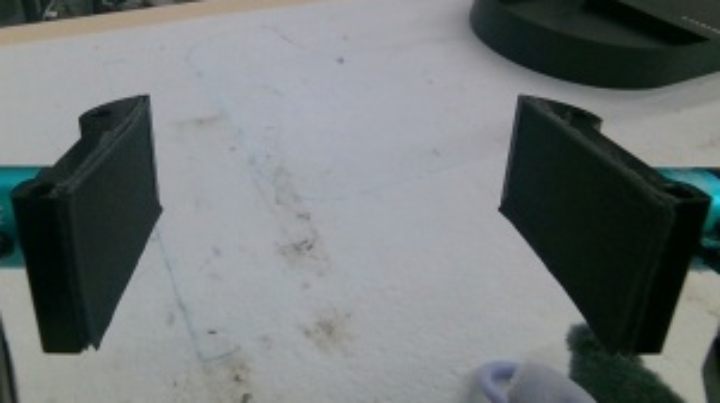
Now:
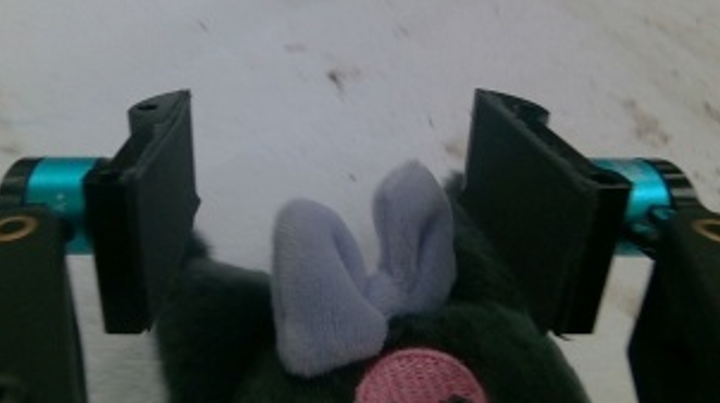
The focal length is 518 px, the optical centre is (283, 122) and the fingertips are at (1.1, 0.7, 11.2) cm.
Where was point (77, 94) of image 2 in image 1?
[347, 186]
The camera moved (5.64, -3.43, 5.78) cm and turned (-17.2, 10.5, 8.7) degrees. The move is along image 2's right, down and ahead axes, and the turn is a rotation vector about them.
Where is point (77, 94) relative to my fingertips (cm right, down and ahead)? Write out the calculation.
Match in image 1: (347, 186)
Lens distortion: small
Without the rotation = (347, 186) rotated by (17.2, -10.5, -8.7) degrees = (249, 26)
Disparity in x = 249 − 77 = 172 px
Pixels from centre = 249 − 283 = -34 px
Depth = (focal length × move right − pixels from centre × move ahead) / disparity = (518 × 5.64 − (-34) × 5.78) / 172 = (2921.52 − (-196.52)) / 172 = 3118.04 / 172 = 18.1 cm
Right of the camera = (x − centre x) × depth / focal length = (77 − 283) × 18.1 / 518 = -7.2 cm
Down from the camera = (y − centre y) × depth / focal length = (94 − 122) × 18.1 / 518 = -1.0 cm
From the fingertips = (right, down, depth) − fingertips = (-7.2, -1.0, 18.1) − (1.1, 0.7, 11.2) = (-8.3, -1.7, 6.9) cm
Between the fingers? no
